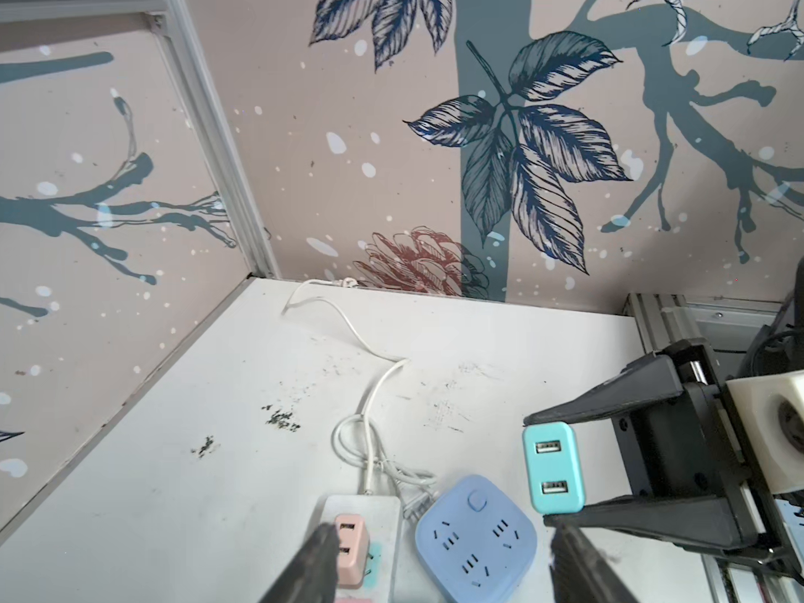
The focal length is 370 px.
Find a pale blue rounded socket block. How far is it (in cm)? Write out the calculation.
Pixel: (477, 540)
Endpoints: (437, 584), (516, 505)
Size in the image = √((516 − 437)² + (584 − 505)²) = 112 px
Actual size ≈ 9.9 cm
Depth = focal length × actual size / size in the image = 370 × 9.9 / 112 = 32.7 cm
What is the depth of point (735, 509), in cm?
16.9
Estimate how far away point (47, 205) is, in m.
0.442
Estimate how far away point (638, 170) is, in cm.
52.9
